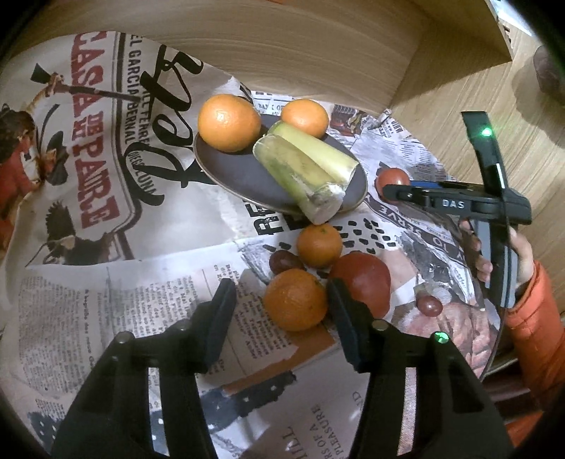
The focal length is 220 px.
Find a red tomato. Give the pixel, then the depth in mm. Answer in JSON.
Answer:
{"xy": [361, 282], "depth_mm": 117}

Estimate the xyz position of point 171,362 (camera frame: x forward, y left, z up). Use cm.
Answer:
(5.2, 3.5, -4.3)

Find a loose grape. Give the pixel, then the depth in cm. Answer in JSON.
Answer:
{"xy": [429, 305], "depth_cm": 14.5}

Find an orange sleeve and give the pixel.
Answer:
(533, 318)

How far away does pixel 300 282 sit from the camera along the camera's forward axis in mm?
106

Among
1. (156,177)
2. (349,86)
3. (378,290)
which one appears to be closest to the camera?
(378,290)

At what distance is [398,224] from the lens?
0.746 feet

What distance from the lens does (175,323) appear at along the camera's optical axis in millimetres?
72

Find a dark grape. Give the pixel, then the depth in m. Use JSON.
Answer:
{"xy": [284, 261], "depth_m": 0.144}

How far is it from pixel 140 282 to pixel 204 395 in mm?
82

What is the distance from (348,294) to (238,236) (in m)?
0.097

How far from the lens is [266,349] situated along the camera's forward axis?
0.112m

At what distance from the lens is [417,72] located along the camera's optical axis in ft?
1.016

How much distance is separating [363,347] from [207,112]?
0.691 ft

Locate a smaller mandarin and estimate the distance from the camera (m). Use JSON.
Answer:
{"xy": [318, 245], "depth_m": 0.149}

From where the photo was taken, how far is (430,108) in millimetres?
318

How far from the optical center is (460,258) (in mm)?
204

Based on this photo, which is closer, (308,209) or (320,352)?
(320,352)

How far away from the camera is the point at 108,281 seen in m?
0.107

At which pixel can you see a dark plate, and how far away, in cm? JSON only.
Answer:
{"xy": [239, 177], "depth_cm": 19.4}

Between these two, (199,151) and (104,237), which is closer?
(104,237)

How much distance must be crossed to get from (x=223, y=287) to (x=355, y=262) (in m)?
0.078

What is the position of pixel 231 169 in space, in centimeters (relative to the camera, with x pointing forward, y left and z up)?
(19.7, 4.8, 5.5)
